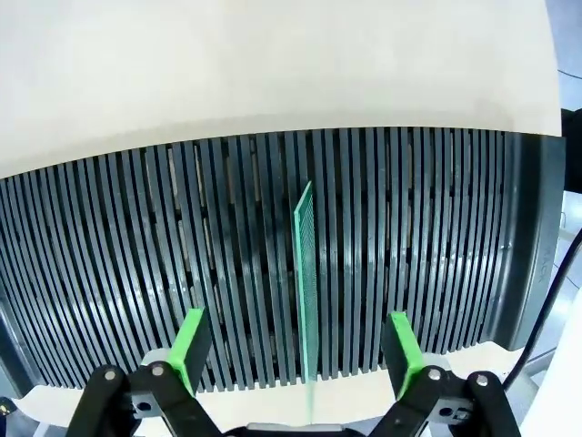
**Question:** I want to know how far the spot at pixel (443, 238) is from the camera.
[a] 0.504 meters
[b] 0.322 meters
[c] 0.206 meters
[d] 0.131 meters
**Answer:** [c]

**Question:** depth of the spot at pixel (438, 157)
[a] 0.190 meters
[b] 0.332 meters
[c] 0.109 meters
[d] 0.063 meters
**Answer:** [a]

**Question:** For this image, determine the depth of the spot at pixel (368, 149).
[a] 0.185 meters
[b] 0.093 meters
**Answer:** [a]

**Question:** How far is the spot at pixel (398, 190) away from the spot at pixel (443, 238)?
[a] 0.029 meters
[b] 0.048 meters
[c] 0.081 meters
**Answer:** [b]

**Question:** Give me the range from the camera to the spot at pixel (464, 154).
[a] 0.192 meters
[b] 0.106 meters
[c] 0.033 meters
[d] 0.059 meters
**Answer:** [a]

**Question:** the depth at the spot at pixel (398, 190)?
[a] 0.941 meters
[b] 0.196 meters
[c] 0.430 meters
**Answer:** [b]

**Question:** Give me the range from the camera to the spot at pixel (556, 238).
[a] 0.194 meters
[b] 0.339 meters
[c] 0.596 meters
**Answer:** [a]

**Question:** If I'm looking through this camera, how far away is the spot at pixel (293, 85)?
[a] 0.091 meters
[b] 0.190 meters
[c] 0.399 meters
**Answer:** [b]

